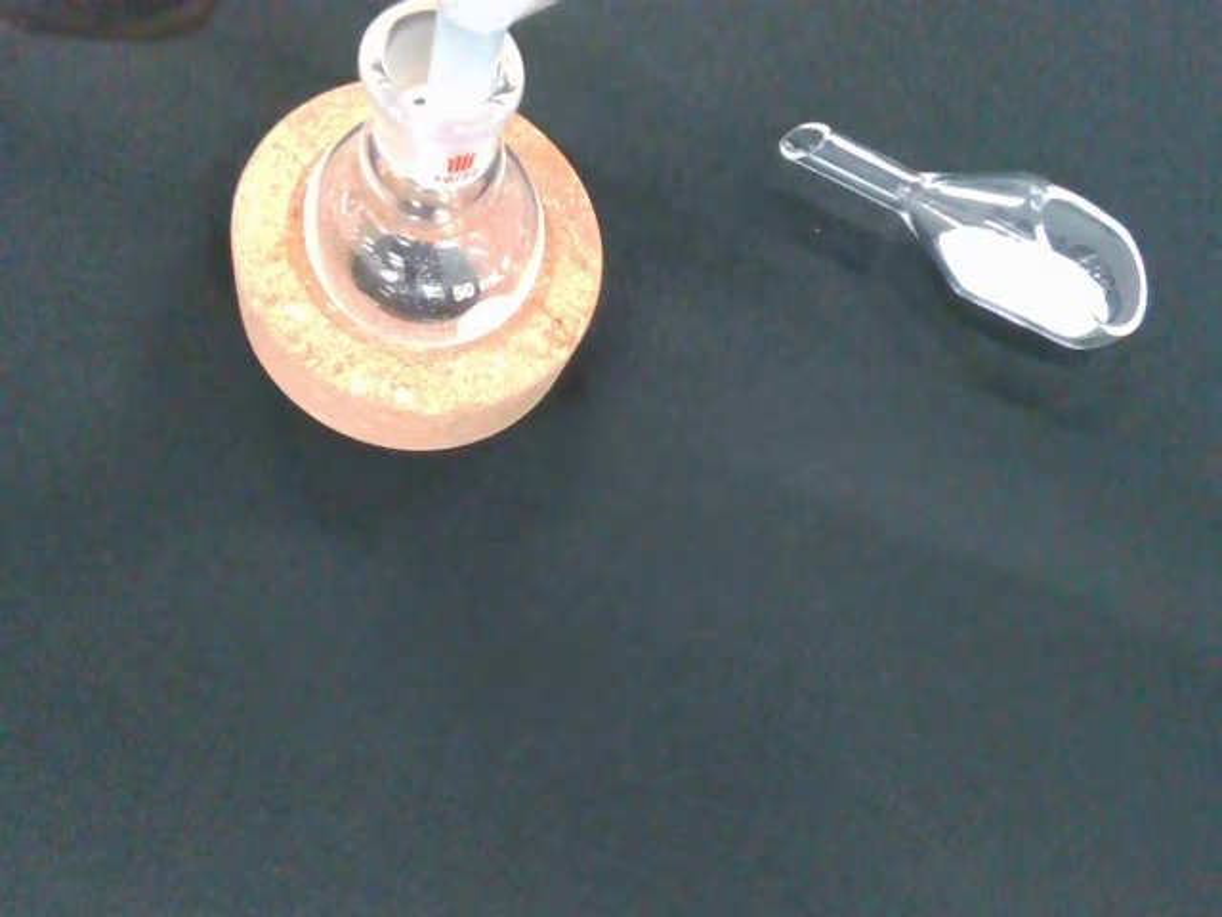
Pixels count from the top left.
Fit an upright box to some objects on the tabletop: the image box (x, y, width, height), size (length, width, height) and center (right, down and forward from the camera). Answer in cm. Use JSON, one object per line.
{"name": "glass weighing funnel", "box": [781, 122, 367, 228], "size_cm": [10.4, 3.2, 2.2], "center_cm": [9.4, -6.1, 31.2]}

